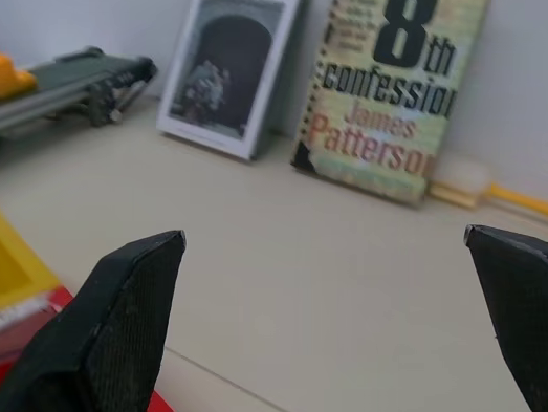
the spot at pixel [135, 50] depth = 69.2cm
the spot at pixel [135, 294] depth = 7.4cm
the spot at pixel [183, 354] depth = 27.6cm
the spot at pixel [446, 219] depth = 44.8cm
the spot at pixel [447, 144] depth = 50.0cm
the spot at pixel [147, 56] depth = 68.4cm
